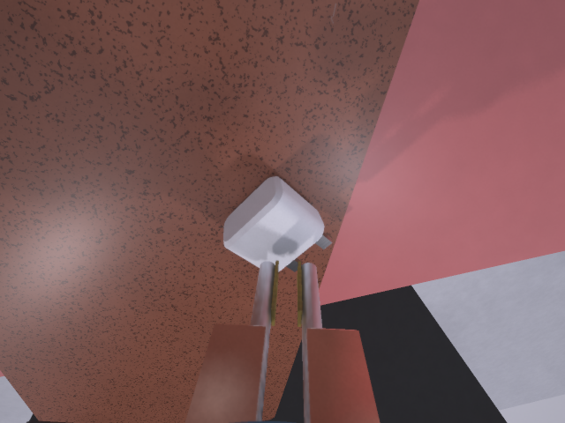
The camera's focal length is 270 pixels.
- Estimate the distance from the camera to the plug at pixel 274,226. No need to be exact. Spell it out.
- twelve centimetres
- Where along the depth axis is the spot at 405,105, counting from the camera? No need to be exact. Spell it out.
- twelve centimetres
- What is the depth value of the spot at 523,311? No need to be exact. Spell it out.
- two hundred nine centimetres
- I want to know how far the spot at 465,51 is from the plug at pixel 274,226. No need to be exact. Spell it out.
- eleven centimetres
